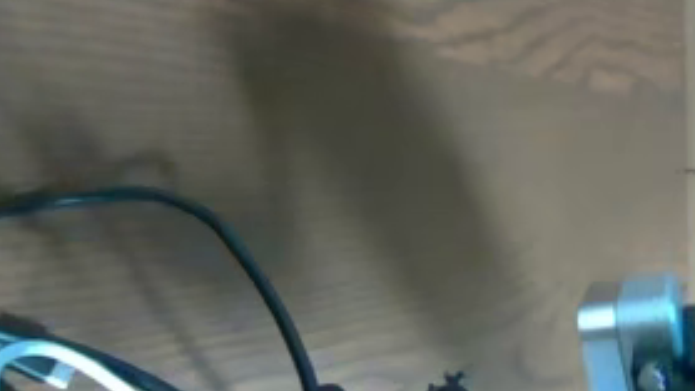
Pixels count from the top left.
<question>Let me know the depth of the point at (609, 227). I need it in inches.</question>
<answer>26.3 inches.</answer>
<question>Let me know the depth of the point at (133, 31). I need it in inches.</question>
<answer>11.5 inches.</answer>
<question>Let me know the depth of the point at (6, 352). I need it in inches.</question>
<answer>10.1 inches.</answer>
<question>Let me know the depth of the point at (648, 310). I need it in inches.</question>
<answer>7.4 inches.</answer>
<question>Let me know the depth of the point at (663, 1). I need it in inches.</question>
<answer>30.5 inches.</answer>
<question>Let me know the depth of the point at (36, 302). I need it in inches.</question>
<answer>10.5 inches.</answer>
